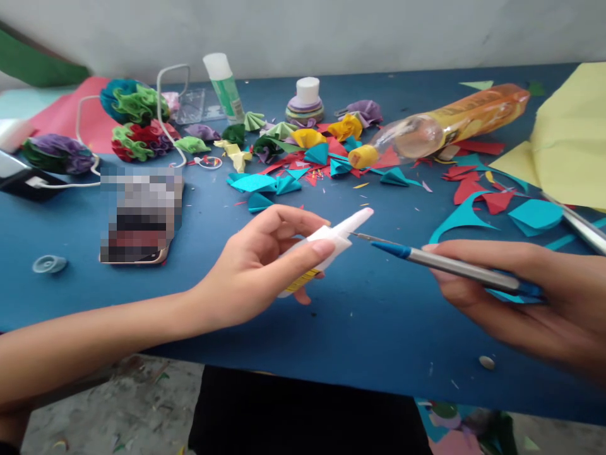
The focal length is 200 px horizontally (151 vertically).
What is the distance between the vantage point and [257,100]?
376 mm

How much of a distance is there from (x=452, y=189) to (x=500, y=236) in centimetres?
8.0

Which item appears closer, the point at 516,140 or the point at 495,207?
the point at 495,207

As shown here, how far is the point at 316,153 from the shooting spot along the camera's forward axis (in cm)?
26.1

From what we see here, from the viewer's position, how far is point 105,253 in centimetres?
19.8

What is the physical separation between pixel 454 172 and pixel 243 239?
28.0 centimetres

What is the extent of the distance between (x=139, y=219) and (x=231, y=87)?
262 millimetres

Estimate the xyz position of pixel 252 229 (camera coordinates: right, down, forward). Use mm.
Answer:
(-34, 2, 128)

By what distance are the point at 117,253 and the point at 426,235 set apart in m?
0.34

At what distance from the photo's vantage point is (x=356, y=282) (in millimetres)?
206

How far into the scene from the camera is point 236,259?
0.391ft

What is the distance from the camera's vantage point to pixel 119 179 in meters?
0.23

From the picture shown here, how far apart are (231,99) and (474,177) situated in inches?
13.46

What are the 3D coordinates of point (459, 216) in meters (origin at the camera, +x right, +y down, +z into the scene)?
(0.163, -0.015, 0.237)

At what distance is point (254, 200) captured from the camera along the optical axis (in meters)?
0.23

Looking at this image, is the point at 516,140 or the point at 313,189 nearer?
the point at 313,189

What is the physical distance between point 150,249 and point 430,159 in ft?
1.22

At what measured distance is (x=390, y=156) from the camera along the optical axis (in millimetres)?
283

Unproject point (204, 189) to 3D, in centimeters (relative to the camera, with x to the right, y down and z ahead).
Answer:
(-13.8, -6.8, 25.9)

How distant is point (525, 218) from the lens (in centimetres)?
23.7
